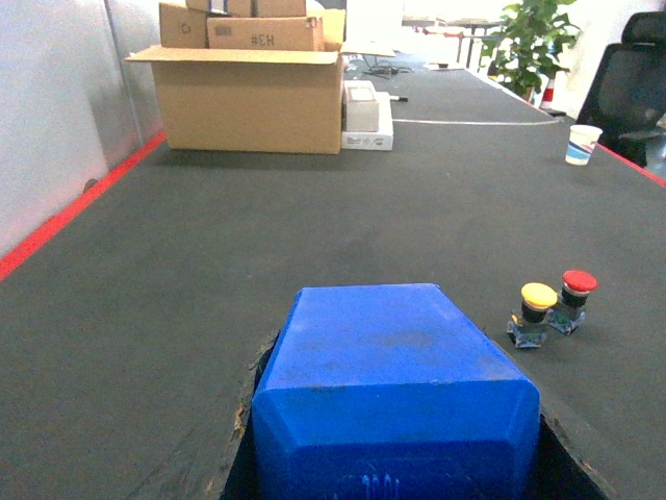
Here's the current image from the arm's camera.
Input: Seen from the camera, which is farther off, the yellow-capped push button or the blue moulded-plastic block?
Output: the yellow-capped push button
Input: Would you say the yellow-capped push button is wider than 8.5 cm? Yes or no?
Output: no
